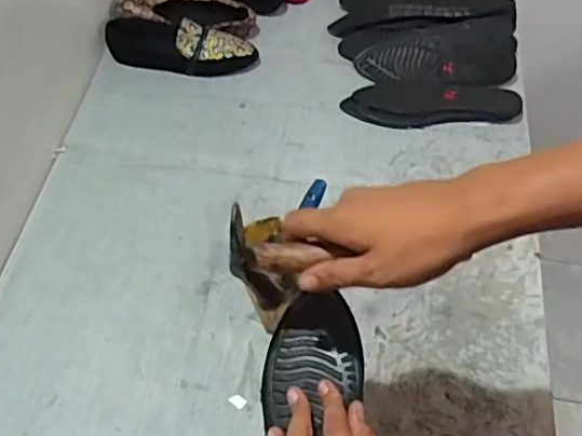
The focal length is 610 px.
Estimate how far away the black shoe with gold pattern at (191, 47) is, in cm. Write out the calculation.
Opposite edges: (104, 34), (259, 58)
Real size ≈ 25.2 cm
Size in pixels = sqrt((259 - 104)^2 + (58 - 34)^2) = 157 px
Distance = focal length * real size / size in pixels = 610 * 25.2 / 157 = 97.9 cm
